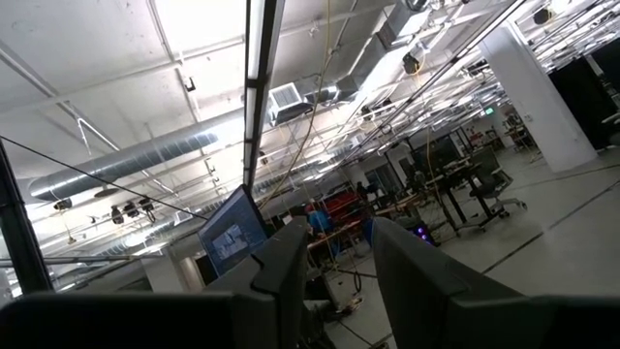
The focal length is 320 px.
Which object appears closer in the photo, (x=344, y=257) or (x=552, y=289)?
(x=552, y=289)

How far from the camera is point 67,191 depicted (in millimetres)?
3455

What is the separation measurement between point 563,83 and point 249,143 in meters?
5.493

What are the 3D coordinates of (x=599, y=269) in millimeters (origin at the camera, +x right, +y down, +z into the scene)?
(2225, 724, 2405)

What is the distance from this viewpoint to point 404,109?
18.865 ft

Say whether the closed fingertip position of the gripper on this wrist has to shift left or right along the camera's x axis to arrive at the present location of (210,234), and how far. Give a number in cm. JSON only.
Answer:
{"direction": "left", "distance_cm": 48.5}

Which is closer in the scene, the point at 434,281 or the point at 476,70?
the point at 434,281

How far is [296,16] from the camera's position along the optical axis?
10.080 ft

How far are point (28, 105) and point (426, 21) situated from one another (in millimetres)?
4148

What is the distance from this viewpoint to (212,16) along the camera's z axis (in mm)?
2685

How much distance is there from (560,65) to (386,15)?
387.4 centimetres

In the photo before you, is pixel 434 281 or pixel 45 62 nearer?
pixel 434 281

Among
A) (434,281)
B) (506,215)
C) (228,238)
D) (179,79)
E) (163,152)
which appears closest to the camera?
(434,281)

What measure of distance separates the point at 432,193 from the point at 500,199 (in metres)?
1.134

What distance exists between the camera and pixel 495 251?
367.5 centimetres

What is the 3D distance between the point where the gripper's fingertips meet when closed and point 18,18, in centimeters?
292.0

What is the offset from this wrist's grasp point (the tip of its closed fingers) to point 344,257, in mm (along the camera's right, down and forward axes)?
(630, 1511, 5808)

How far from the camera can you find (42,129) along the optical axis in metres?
2.955

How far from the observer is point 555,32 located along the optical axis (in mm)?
5307

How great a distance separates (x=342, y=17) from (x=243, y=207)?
2.871 metres

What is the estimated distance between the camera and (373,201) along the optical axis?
222.15 inches

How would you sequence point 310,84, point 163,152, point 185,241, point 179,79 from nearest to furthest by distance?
point 179,79
point 163,152
point 310,84
point 185,241

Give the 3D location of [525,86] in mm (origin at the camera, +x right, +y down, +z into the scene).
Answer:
(3602, -1492, 5219)

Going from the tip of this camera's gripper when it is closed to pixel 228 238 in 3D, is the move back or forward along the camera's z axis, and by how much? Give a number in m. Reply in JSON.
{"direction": "forward", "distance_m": 1.252}

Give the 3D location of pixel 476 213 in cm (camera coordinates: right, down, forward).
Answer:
(280.4, 63.9, 529.5)

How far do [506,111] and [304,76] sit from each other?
4.127 meters

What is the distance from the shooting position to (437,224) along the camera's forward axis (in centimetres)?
546.7
